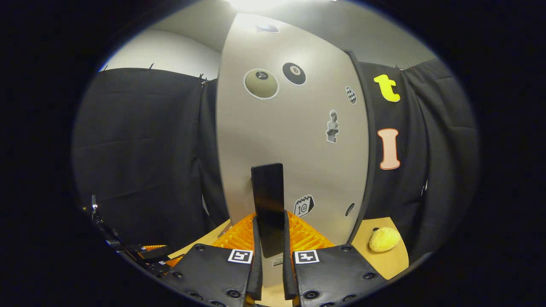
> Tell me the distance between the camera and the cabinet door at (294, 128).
Roughly 15.5 cm.
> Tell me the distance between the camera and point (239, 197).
Roughly 12.7 cm.
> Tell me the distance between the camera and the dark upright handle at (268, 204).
Roughly 11.9 cm.
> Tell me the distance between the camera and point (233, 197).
Roughly 12.2 cm.
